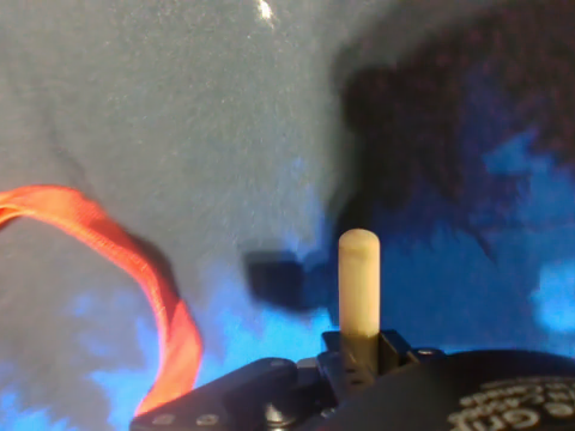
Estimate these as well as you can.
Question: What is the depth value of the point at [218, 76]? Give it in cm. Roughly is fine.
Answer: Roughly 23 cm.

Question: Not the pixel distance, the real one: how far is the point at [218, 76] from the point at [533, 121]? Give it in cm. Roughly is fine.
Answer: About 13 cm.

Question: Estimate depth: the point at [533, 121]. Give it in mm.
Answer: 234 mm from the camera.

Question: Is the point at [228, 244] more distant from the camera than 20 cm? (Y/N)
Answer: Y

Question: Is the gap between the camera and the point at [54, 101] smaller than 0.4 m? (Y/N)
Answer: Y

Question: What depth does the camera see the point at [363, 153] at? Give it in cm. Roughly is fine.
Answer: The depth is 24 cm.

